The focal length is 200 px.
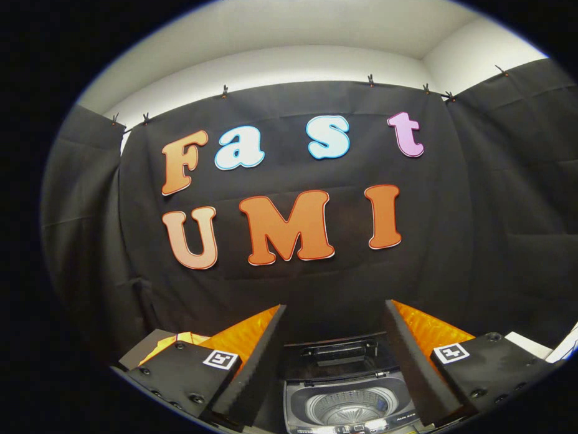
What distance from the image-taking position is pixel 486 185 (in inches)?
25.03

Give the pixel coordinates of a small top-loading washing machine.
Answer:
(346,406)

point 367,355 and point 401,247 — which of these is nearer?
point 367,355

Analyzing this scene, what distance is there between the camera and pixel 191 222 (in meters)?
0.850

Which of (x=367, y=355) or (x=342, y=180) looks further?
(x=342, y=180)

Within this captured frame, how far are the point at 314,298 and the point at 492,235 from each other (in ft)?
3.220

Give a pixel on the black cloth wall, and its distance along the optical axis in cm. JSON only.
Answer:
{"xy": [491, 229], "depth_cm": 62.2}

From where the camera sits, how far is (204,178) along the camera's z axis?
33.26 inches

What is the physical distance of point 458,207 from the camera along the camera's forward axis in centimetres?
75.4

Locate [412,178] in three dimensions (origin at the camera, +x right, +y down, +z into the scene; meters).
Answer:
(0.560, -0.210, 0.784)

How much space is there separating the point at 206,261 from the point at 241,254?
188 mm

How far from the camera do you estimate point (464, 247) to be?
74.5cm

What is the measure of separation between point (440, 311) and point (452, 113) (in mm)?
1389

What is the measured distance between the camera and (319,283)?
806mm

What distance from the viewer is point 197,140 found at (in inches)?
33.66

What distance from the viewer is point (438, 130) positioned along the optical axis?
77.5 centimetres

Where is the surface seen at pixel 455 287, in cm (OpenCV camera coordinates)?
(87.5, 45.1, 74.1)

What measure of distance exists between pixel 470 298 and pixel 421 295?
37.8 centimetres
